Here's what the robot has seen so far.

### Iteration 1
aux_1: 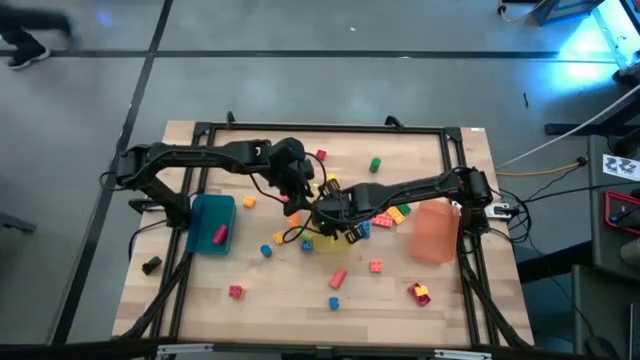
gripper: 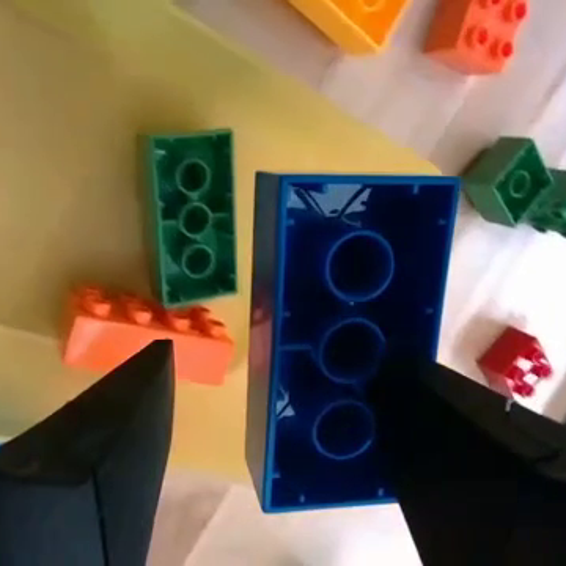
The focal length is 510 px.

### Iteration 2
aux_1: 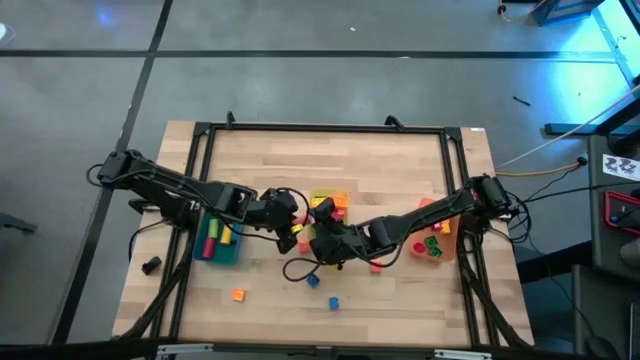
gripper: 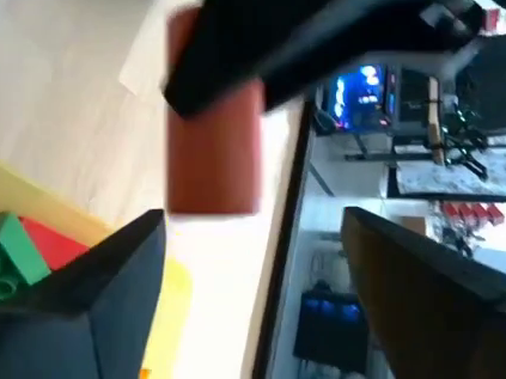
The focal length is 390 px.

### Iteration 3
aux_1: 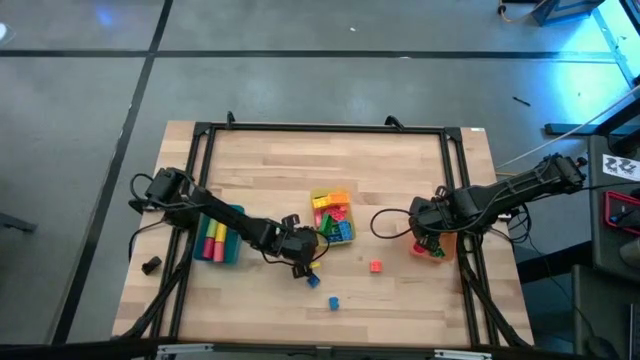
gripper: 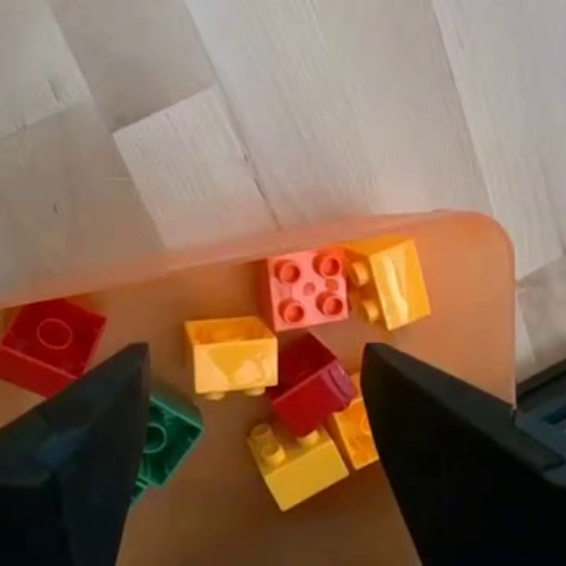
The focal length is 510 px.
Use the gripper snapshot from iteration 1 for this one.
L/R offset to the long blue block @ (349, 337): Right 1.5 cm.
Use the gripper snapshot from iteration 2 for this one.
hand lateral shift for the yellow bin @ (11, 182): Left 11.1 cm.
